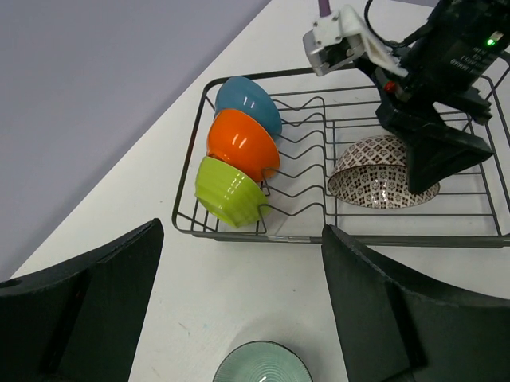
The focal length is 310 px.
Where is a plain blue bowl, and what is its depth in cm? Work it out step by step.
Location: (240, 93)
Endpoints: (218, 91), (280, 117)
Size in pixels = √((280 − 218)² + (117 − 91)²) = 67 px
Physical size ≈ 9.5 cm
Depth = focal length × physical size / size in pixels = 310 × 9.5 / 67 = 44.0 cm
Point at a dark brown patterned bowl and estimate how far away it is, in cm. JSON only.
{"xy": [369, 178], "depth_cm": 34.3}
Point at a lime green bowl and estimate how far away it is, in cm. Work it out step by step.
Location: (227, 192)
Endpoints: (197, 177), (258, 211)
Size in pixels = √((258 − 197)² + (211 − 177)²) = 70 px
Physical size ≈ 8.8 cm
Depth = focal length × physical size / size in pixels = 310 × 8.8 / 70 = 39.0 cm
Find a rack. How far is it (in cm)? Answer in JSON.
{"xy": [327, 117], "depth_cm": 53.2}
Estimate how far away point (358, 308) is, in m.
0.10
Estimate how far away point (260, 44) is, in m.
0.66
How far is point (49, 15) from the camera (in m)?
0.42
